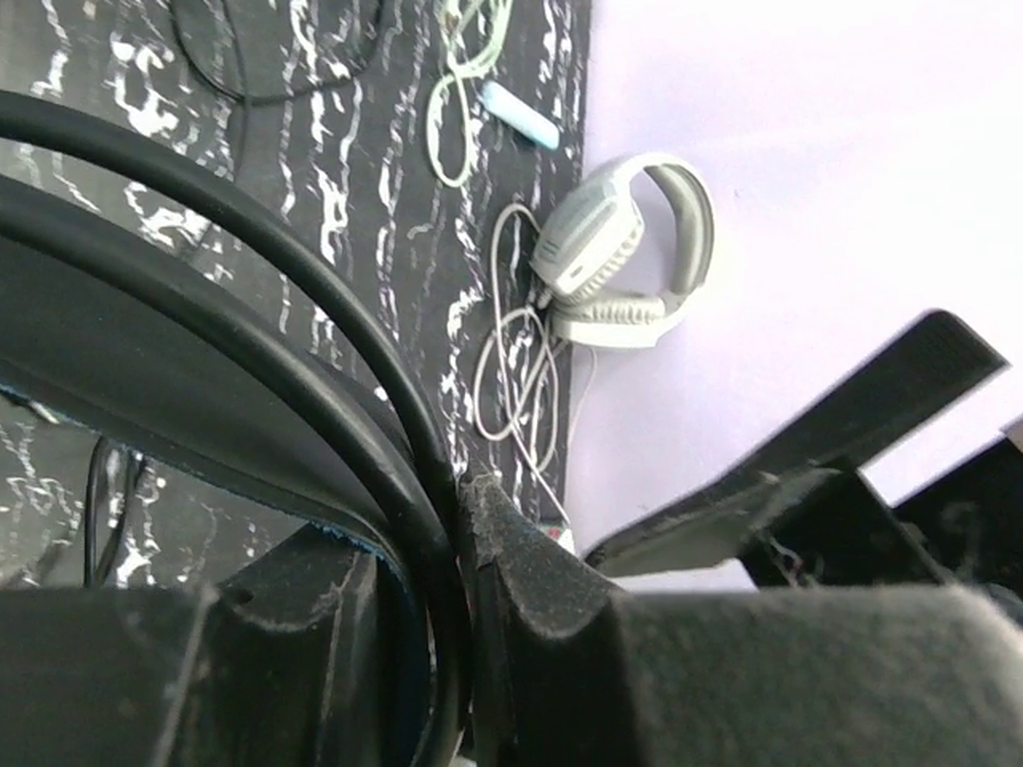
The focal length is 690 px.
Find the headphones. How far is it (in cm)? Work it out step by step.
Position in the image: (603, 315)
Edges: (622, 157), (622, 347)
Size in pixels = 347 - 157 = 190 px
True size ~ 17.7 cm
Depth = focal length * true size / size in pixels = 690 * 17.7 / 190 = 64.3 cm
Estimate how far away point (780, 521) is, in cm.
21.7
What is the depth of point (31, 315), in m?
0.092
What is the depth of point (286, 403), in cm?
9.5
